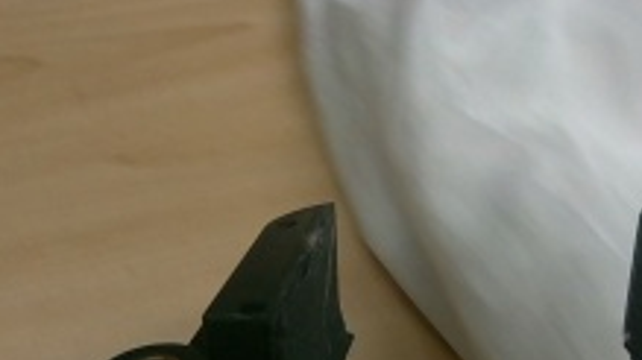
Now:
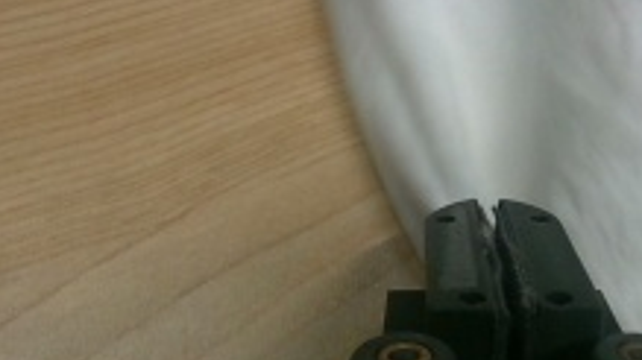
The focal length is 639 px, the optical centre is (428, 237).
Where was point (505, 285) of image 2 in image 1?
on the gripper
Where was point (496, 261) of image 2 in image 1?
on the gripper
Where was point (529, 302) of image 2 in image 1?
on the gripper
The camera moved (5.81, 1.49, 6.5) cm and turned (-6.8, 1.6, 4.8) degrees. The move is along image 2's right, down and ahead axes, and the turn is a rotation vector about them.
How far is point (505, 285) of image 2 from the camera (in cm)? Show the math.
Same point in image 1: it moves with the camera, so can't triangulate
Depth: about 8.7 cm
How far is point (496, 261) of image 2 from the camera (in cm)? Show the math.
Same point in image 1: it moves with the camera, so can't triangulate
Depth: about 9.2 cm
